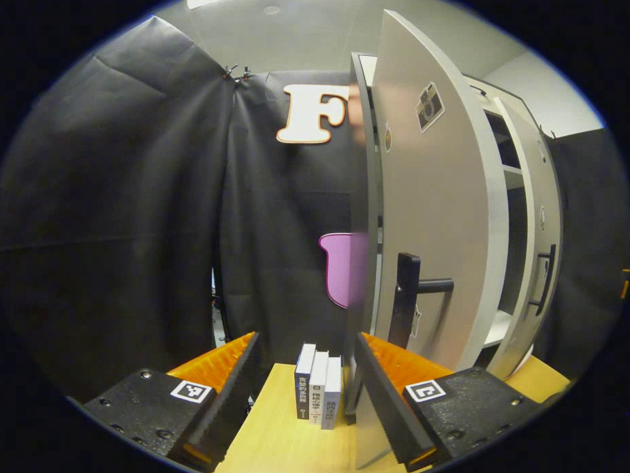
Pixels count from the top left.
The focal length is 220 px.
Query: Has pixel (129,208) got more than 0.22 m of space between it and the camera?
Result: Yes
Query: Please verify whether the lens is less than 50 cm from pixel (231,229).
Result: No
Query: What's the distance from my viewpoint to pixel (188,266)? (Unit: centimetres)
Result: 47.8
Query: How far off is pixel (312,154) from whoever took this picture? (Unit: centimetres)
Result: 65.9
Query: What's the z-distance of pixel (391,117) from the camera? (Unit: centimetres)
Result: 23.5
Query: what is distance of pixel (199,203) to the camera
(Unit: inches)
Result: 20.4
